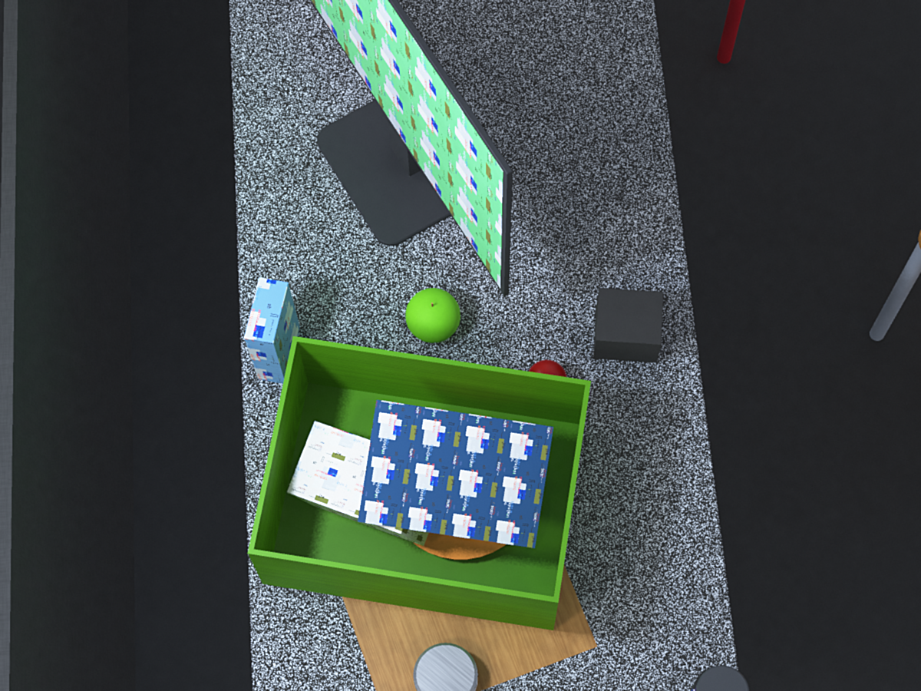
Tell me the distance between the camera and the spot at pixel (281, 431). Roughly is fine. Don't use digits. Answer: two hundred forty-five centimetres
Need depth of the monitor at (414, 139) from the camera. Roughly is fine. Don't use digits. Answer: two hundred fifty-two centimetres
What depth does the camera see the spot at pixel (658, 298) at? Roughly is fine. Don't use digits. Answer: two hundred fifty-eight centimetres
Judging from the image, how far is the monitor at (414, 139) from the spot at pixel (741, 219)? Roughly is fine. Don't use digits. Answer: one hundred twenty-five centimetres
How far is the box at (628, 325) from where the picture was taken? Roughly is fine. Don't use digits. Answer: two hundred fifty-seven centimetres
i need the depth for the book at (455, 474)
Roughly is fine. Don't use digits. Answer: two hundred forty-one centimetres
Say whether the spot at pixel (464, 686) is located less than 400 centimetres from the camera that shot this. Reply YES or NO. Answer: YES
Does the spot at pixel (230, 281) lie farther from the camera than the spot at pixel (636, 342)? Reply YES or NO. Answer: YES
